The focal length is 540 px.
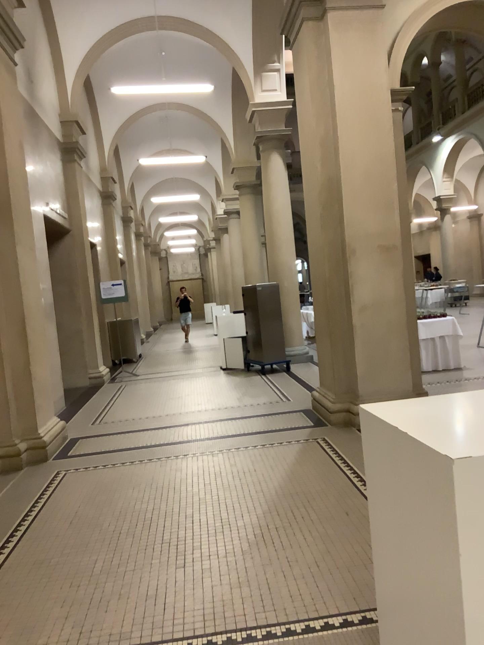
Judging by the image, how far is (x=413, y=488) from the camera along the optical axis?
1372mm

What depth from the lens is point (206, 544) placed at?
300 cm

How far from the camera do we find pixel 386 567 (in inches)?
64.1

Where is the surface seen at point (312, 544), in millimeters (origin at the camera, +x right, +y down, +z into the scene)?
(374, 1201, 2900)

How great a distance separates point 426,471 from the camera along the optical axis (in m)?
1.29

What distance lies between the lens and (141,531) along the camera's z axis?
10.6 ft

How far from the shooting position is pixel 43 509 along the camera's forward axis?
377 cm

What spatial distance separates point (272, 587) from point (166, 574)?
56 cm

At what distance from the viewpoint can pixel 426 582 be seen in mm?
1350

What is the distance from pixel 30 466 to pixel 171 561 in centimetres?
258

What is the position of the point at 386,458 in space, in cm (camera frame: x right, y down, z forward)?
(41, 39, 154)

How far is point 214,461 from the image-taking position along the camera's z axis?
175 inches

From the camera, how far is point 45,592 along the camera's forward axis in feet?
8.78

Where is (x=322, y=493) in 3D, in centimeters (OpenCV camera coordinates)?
(53, 115, 358)

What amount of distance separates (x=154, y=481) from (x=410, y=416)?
2.96m
